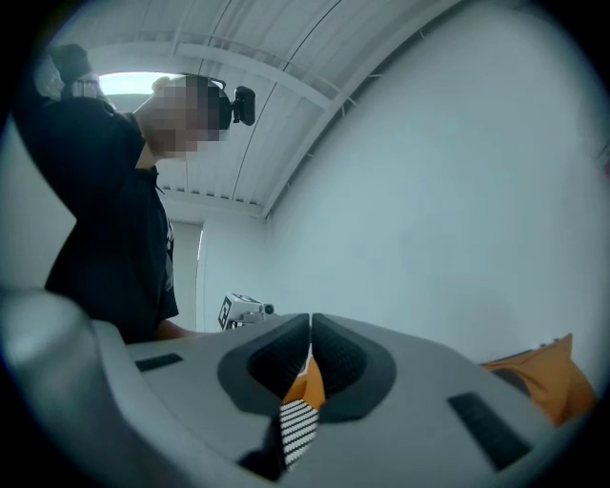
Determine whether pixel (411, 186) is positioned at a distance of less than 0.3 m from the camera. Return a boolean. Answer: false
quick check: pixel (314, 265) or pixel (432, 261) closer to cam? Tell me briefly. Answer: Looks like pixel (432, 261).
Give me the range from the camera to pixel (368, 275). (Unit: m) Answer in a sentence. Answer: It's roughly 0.854 m from the lens.
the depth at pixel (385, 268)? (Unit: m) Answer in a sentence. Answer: It's about 0.766 m away.
